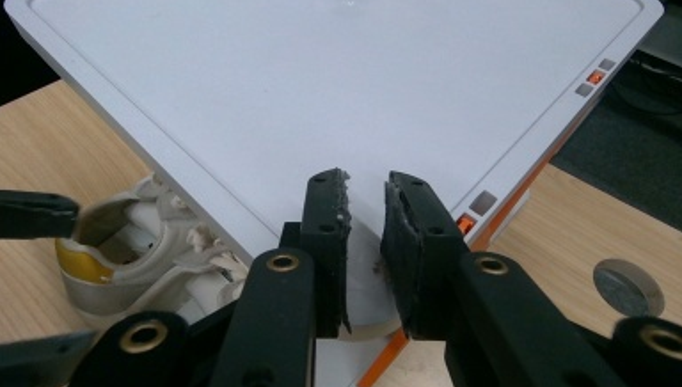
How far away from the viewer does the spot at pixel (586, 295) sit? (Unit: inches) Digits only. 11.4
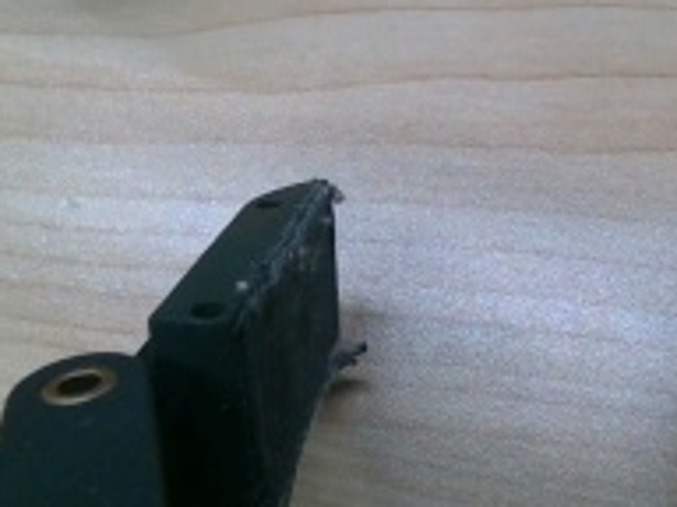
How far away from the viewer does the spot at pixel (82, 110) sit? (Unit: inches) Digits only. 5.3
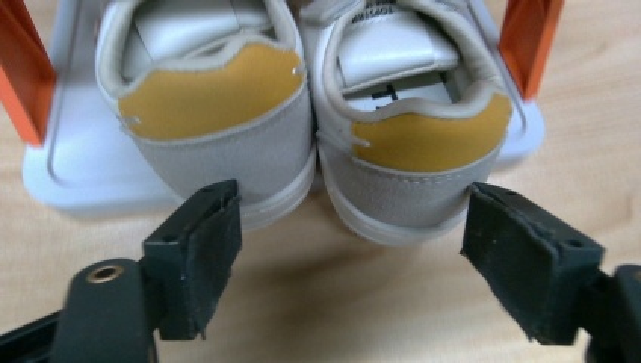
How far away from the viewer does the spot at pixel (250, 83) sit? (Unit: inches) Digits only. 2.8
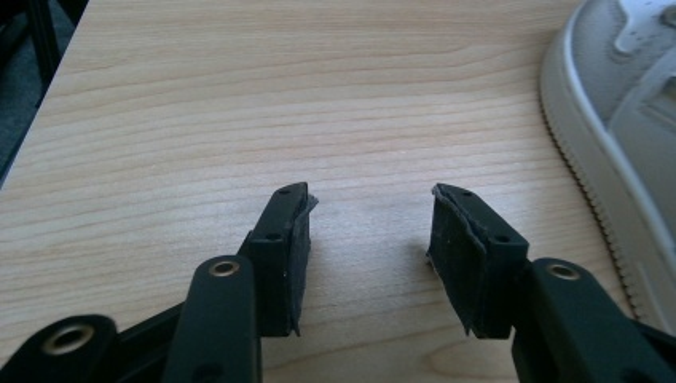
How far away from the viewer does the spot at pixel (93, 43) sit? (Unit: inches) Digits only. 6.5
